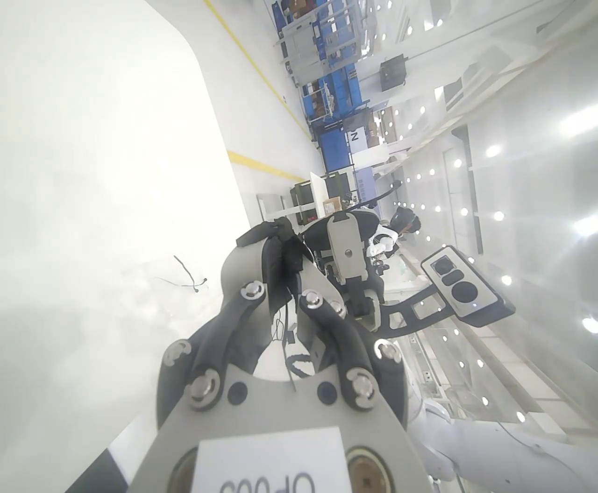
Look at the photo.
In this photo, of the surface at x=200, y=235 and the surface at x=316, y=137, the more distant one is the surface at x=316, y=137.
From the viewpoint of this photo, the surface at x=168, y=108 is three hundred seventy millimetres away.
Looking at the surface at x=447, y=260 and the surface at x=339, y=45, the one further back is the surface at x=339, y=45.
